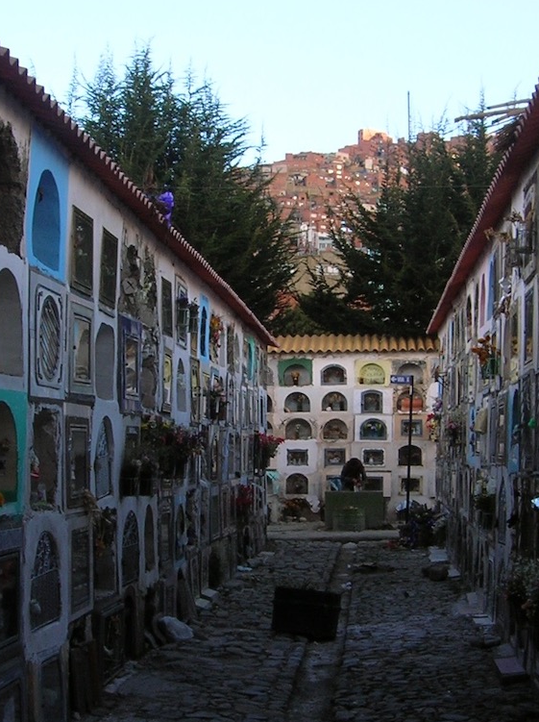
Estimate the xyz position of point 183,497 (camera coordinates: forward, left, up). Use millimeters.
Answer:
(18153, 1194, -1884)

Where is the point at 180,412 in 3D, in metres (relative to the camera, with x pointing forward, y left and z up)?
(18.43, 1.25, -0.73)

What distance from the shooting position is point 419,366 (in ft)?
120

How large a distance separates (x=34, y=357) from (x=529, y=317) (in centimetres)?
597

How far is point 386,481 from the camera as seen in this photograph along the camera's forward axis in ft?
119

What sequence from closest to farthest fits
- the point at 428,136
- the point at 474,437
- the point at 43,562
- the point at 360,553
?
the point at 43,562 < the point at 474,437 < the point at 360,553 < the point at 428,136

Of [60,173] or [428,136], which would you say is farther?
[428,136]

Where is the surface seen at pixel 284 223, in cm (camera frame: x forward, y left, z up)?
(3928, -46, 410)

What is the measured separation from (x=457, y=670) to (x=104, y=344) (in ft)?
16.5

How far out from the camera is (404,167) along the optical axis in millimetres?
51930

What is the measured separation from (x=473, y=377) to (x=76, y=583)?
463 inches

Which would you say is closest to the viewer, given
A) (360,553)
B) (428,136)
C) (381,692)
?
(381,692)

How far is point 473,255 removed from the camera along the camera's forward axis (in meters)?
20.3

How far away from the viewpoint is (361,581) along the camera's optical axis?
2305 cm

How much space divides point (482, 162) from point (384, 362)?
775 cm

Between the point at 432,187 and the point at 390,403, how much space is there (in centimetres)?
746

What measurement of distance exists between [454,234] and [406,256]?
1582 mm

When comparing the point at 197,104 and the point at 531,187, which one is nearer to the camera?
the point at 531,187

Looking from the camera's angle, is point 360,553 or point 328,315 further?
point 328,315

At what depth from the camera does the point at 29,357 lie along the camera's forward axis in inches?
398

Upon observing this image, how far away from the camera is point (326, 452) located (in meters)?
36.8

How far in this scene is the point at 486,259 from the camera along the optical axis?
1970cm

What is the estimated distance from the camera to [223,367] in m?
23.9
